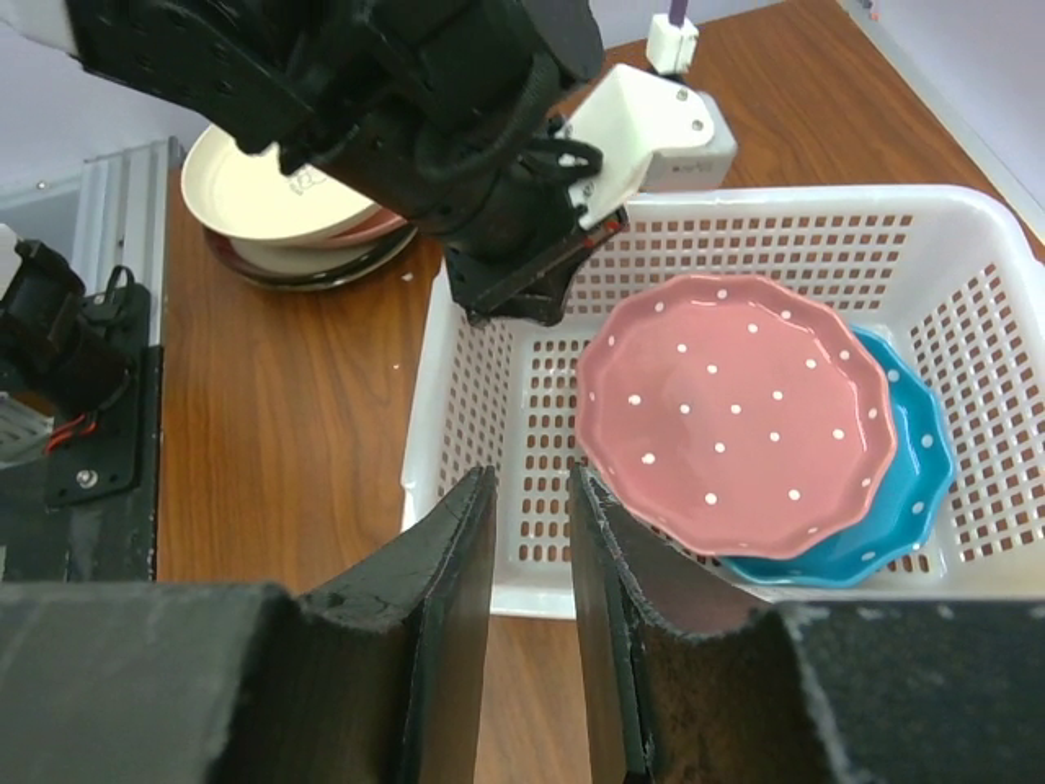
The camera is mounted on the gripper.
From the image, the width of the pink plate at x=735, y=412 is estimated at 7.5 in.
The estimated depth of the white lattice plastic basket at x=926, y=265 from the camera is 16.3 in.
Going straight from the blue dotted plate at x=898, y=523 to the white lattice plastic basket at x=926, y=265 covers 6.7 in.
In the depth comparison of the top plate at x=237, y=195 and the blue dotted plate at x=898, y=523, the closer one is the blue dotted plate.
